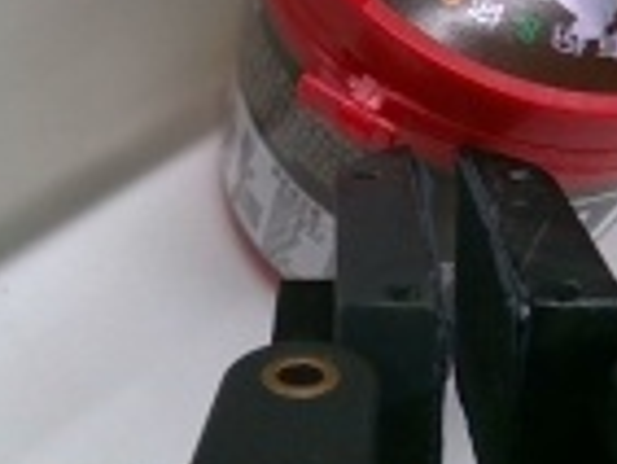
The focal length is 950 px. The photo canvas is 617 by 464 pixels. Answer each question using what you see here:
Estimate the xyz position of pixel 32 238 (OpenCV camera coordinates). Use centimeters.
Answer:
(-4.9, 0.1, 17.0)

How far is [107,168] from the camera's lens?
0.173 meters

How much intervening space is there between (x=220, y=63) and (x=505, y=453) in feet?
0.364

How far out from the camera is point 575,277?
8.0 cm

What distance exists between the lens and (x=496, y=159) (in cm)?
10.5

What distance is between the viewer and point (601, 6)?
119mm

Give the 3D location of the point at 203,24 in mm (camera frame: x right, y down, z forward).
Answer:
(-18, -36, 163)

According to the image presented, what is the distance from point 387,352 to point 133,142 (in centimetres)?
10.6

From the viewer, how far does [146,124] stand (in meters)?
0.173

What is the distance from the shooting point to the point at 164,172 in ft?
0.587

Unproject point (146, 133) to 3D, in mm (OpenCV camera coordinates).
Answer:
(-29, -18, 174)

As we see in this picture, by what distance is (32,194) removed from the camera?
6.50 inches

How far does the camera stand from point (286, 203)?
0.144 m

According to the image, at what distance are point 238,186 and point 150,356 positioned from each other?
0.033 m

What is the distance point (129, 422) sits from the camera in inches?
6.30
